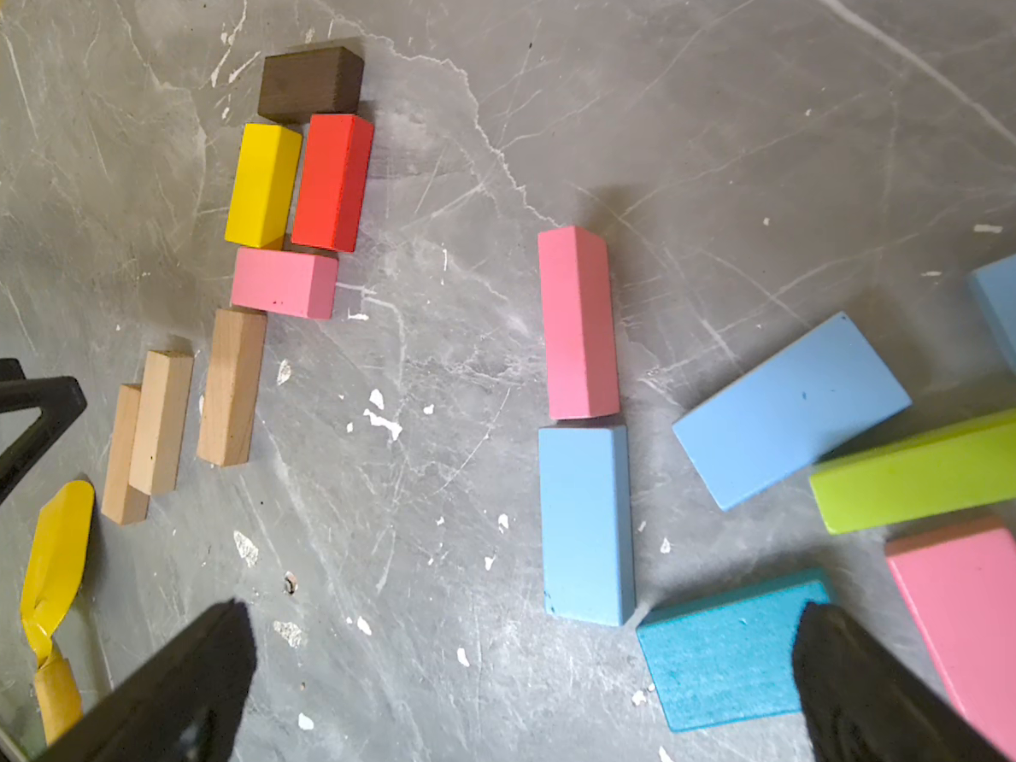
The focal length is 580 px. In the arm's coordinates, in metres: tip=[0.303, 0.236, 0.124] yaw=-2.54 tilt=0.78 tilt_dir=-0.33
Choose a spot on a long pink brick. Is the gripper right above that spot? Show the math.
Long pink brick: at (581, 354)
Where the gripper would land: (689, 511)
Error right in the image: about -0.025 m
Error up in the image: about 0.048 m
Image right, in the arm's axes = (cos(yaw), sin(yaw)) = (cos(-2.54), sin(-2.54)) = (-0.824, -0.566)
Image up, in the arm's axes = (-sin(yaw), cos(yaw)) = (0.566, -0.824)
Move = error right * image right + error up * image up = -0.025 * (-0.824, -0.566) + 0.048 * (0.566, -0.824) = (0.048, -0.025) m
New position = tip + move = (0.303, 0.236) + (0.048, -0.025) = (0.351, 0.211) m
Length of the move = sqrt(0.048^2 + (-0.025)^2) = 0.054 m
Lined up (within 0.02 m)? 0.054 >= 0.02, so no
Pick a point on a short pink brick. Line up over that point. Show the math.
Short pink brick: at (284, 284)
Where the gripper would land: (689, 511)
Error right in the image: about -0.188 m
Error up in the image: about 0.085 m
Image right, in the arm's axes = (cos(yaw), sin(yaw)) = (cos(-2.54), sin(-2.54)) = (-0.824, -0.566)
Image up, in the arm's axes = (-sin(yaw), cos(yaw)) = (0.566, -0.824)
Move = error right * image right + error up * image up = -0.188 * (-0.824, -0.566) + 0.085 * (0.566, -0.824) = (0.203, 0.036) m
New position = tip + move = (0.303, 0.236) + (0.203, 0.036) = (0.506, 0.272) m
Length of the move = sqrt(0.203^2 + 0.036^2) = 0.206 m
Lined up to begin with (within 0.02 m)? 0.206 >= 0.02, so no
